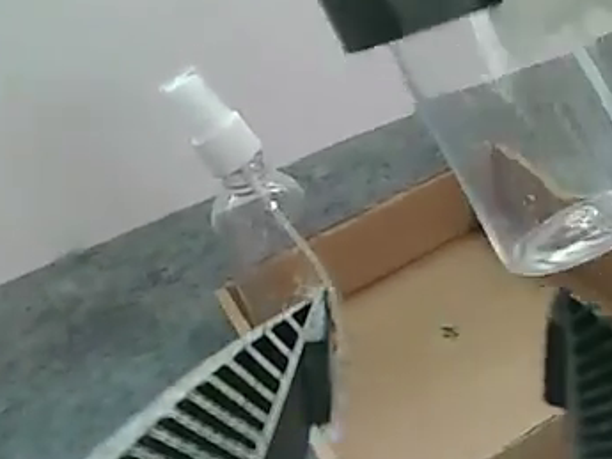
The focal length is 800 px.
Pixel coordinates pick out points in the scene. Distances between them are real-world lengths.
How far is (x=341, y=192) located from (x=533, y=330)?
0.543 ft

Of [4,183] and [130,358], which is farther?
[4,183]

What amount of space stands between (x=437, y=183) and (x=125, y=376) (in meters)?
0.179

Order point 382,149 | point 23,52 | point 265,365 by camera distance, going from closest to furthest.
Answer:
point 265,365 < point 23,52 < point 382,149

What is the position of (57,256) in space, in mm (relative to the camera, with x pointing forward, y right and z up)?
(513, -153, -16)

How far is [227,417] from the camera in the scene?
0.339ft

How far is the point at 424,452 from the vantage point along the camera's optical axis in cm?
31.0

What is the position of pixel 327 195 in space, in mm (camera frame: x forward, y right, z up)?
(474, 13, 20)

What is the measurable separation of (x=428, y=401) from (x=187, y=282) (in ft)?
0.560

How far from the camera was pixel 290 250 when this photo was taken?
340mm

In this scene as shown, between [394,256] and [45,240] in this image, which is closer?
[394,256]

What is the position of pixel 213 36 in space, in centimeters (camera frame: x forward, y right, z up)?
(47.7, -5.5, 11.5)

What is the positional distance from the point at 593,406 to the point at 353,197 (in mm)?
370

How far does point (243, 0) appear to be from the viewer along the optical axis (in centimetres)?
47.2

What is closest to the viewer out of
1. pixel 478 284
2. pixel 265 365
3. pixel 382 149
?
pixel 265 365

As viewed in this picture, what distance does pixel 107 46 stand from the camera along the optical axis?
461 mm

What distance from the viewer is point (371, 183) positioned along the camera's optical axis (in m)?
0.470

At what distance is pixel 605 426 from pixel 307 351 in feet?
0.145

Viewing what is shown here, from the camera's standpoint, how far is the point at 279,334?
12.3 centimetres

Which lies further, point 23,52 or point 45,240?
point 45,240

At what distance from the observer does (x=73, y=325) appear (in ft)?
1.471

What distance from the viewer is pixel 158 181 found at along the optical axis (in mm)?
511

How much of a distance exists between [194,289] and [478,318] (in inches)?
6.33
